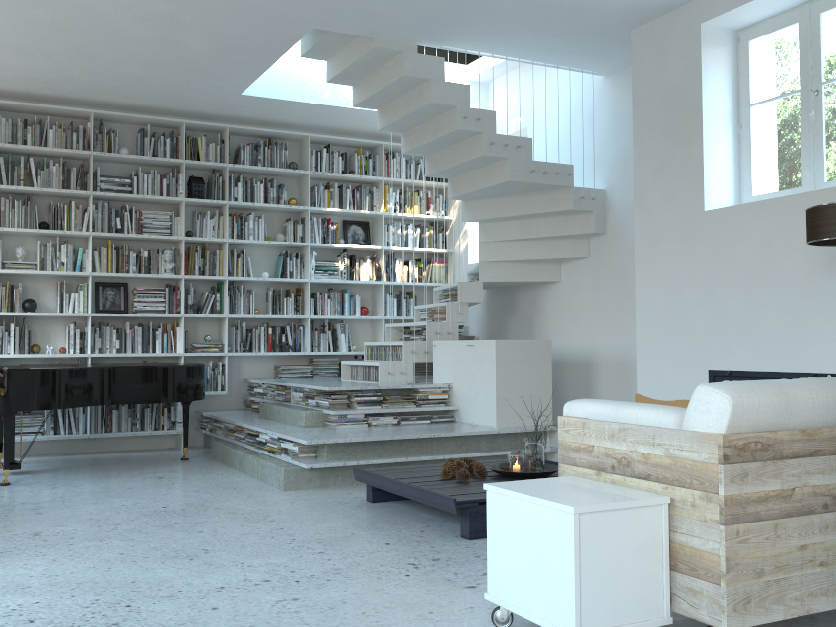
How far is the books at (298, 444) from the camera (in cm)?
621.4
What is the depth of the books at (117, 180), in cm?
821.4
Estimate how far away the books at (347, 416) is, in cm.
679.3
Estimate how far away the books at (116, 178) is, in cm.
822.0
